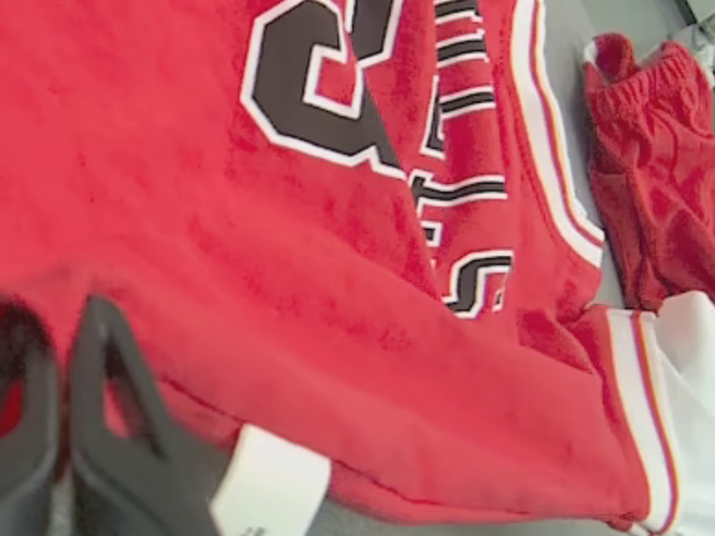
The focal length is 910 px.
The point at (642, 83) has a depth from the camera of 0.530 m.
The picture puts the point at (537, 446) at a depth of 0.310 m.
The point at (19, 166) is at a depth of 0.180 m.
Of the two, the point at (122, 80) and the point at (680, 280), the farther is the point at (680, 280).
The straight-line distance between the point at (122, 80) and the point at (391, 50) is 0.119 m.
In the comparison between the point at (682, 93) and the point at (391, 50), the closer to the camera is the point at (391, 50).
